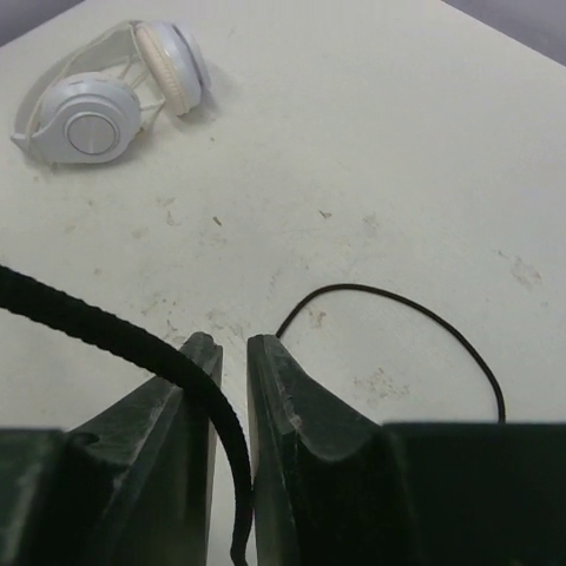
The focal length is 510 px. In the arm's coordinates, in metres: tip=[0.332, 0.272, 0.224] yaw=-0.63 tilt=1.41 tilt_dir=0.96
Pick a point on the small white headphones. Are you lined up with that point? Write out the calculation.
Small white headphones: pixel (78, 123)
Going straight down, the gripper lands at: (282, 477)
Gap right in the image ≈ -0.162 m
Gap up in the image ≈ 0.287 m
Image right, in the arm's axes = (cos(yaw), sin(yaw)) = (cos(-0.63), sin(-0.63)) = (0.808, -0.589)
Image up, in the arm's axes = (-sin(yaw), cos(yaw)) = (0.589, 0.808)
Move = gap right × image right + gap up × image up = -0.162 × (0.808, -0.589) + 0.287 × (0.589, 0.808) = (0.038, 0.327) m
Target = tip + move = (0.332, 0.272) + (0.038, 0.327) = (0.370, 0.599) m
Length of the move = √(0.038² + 0.327²) = 0.329 m
Lined up (within 0.02 m)? 0.329 ≥ 0.02, so no
